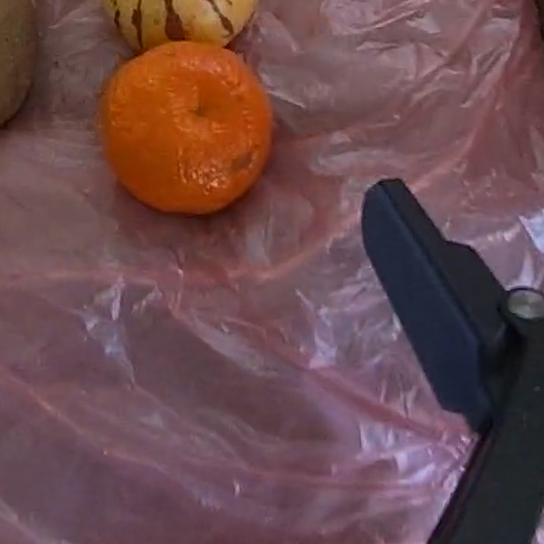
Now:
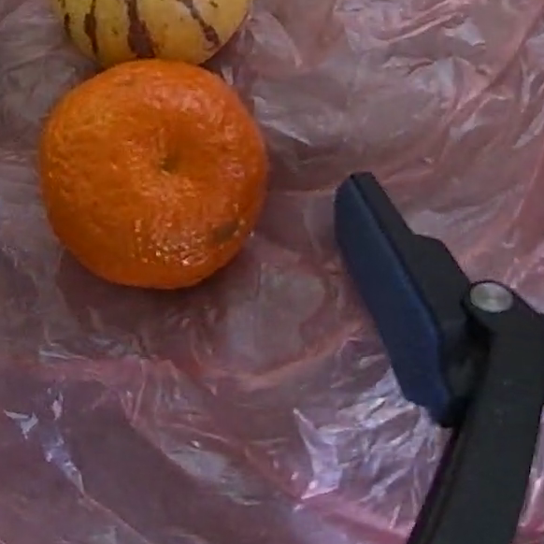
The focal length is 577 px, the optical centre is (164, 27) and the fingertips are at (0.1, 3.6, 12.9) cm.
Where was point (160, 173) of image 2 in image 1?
[195, 116]
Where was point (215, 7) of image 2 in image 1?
[230, 4]
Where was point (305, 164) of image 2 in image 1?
[301, 122]
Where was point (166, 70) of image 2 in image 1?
[196, 47]
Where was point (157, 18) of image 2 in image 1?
[187, 11]
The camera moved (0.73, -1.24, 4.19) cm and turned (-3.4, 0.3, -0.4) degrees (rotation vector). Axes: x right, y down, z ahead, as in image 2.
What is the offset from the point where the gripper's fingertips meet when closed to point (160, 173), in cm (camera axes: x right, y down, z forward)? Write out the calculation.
Same point in image 1: (195, 116)
Lens distortion: small
With the camera's turn undone = (195, 116) rotated by (3.4, -0.3, 0.4) degrees = (191, 81)
Shift in y = 81 - 173 = -92 px
Pixels from centre = 81 - 27 = 54 px
Depth = (focal length * move down - pixels from centre * move ahead) / shift = (577 * (-1.24) - 54 * 4.19) / (-92) = (-715.48 - 226.26) / (-92) = -941.74 / (-92) = 10.2 cm
Right of the camera = (x - centre x) * depth / focal length = (160 - 164) * 10.2 / 577 = -0.1 cm
Down from the camera = (y - centre y) * depth / focal length = (173 - 27) * 10.2 / 577 = 2.6 cm
From the fingertips = (right, down, depth) - fingertips = (-0.1, 2.6, 10.2) - (0.1, 3.6, 12.9) = (-0.2, -1.0, -2.7) cm
Would closing now pinch that exact spot? maybe
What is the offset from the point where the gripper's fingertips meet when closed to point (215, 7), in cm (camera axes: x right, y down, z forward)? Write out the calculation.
Same point in image 1: (230, 4)
Lens distortion: small
With the camera's turn undone = (230, 4) rotated by (3.4, -0.3, 0.4) degrees = (227, -30)
Shift in y = -30 - 7 = -37 px
Pixels from centre = -30 - 27 = -57 px
Depth = (focal length * move down - pixels from centre * move ahead) / shift = (577 * (-1.24) - (-57) * 4.19) / (-37) = (-715.48 - (-238.83)) / (-37) = -476.65 / (-37) = 12.9 cm
Right of the camera = (x - centre x) * depth / focal length = (215 - 164) * 12.9 / 577 = 1.1 cm
Down from the camera = (y - centre y) * depth / focal length = (7 - 27) * 12.9 / 577 = -0.4 cm
From the fingertips = (right, down, depth) - fingertips = (1.1, -0.4, 12.9) - (0.1, 3.6, 12.9) = (1.0, -4.0, 0.0) cm
Would closing now pinch that exact spot? no
